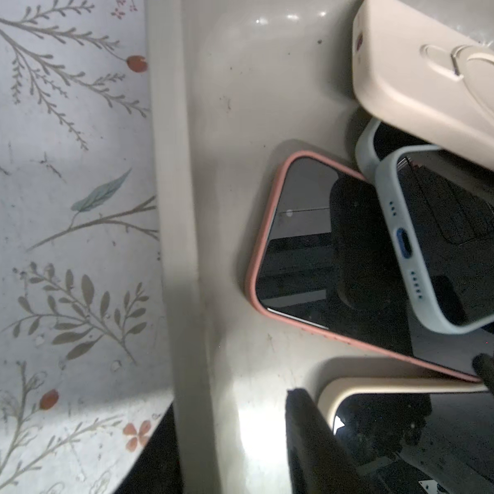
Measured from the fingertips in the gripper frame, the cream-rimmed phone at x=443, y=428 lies 10.1 centimetres right, 4.9 centimetres down and 2.2 centimetres forward.
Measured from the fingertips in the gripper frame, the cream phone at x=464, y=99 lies 9.8 centimetres right, 8.7 centimetres up and 7.2 centimetres forward.
